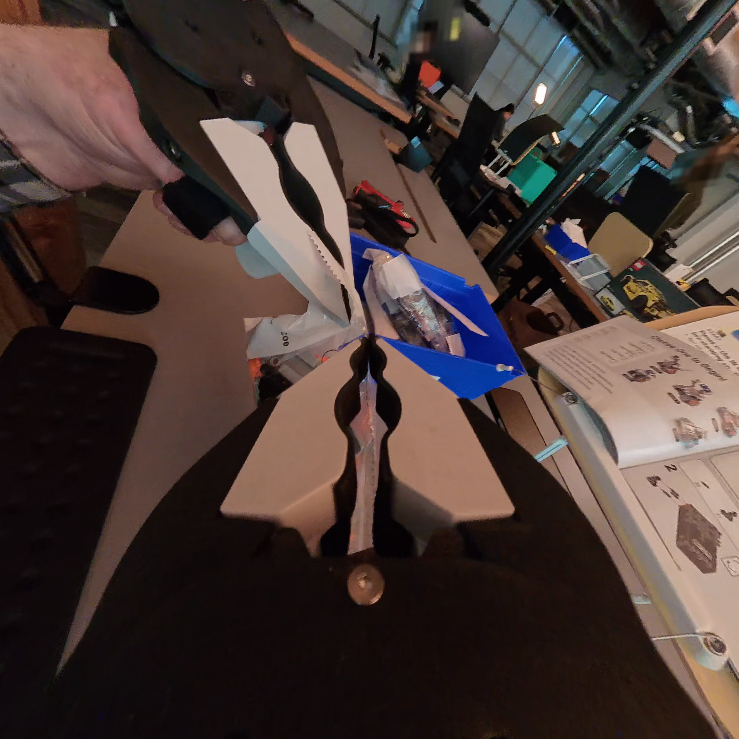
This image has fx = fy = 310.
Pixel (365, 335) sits 6.6 inches from the camera.
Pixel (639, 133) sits 64.5 inches from the camera.
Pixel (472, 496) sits 2.6 inches from the camera.
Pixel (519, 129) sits 100.4 inches from the camera.
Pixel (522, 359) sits 93.7 inches from the camera.
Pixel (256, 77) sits 5.4 inches from the camera.
